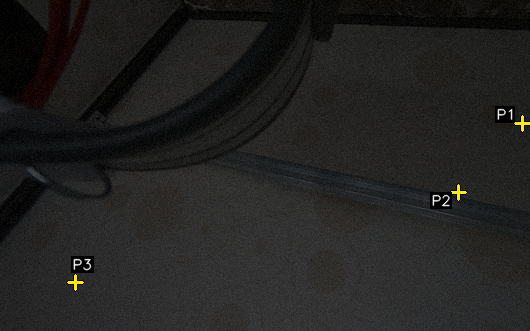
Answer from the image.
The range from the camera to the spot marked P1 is 38.2 cm.
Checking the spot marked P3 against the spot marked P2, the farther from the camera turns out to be the spot marked P3.
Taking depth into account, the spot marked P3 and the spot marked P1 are 82.6 cm apart.
